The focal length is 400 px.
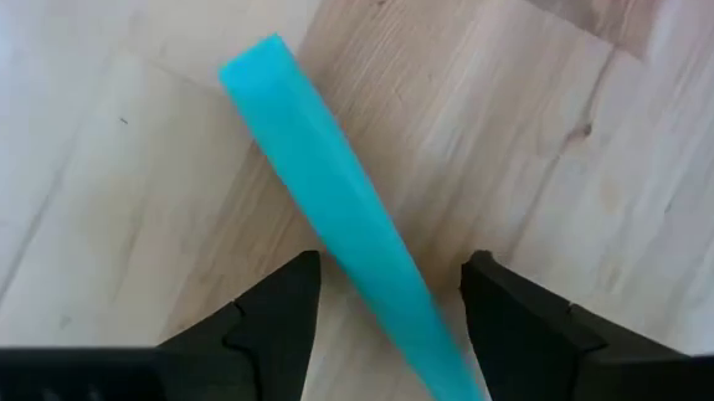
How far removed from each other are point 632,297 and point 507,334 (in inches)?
1.77

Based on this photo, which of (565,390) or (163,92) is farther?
(163,92)

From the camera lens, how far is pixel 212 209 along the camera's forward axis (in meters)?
0.091

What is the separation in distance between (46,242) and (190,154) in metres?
0.040

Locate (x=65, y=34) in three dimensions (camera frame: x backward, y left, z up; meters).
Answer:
(-0.084, 0.063, 0.036)

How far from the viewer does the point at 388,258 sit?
0.090 m

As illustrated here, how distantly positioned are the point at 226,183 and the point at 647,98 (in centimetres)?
9.9

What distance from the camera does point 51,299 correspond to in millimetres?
92

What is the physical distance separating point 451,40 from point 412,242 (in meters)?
0.047

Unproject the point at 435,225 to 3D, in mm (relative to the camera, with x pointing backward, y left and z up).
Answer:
(-95, -18, -6)

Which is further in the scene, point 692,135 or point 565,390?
point 692,135

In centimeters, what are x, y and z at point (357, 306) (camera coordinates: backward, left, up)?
(-9.7, 0.0, -2.5)

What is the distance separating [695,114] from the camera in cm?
9.5

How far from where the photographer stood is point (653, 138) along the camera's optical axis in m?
0.095

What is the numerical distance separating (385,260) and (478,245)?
24 millimetres

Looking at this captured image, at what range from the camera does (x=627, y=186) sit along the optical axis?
97 millimetres

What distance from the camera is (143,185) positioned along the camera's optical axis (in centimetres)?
9.0

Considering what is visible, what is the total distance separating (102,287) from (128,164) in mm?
30

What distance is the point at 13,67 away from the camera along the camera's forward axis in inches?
3.32

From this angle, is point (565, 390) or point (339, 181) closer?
point (565, 390)

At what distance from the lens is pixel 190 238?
0.092 meters
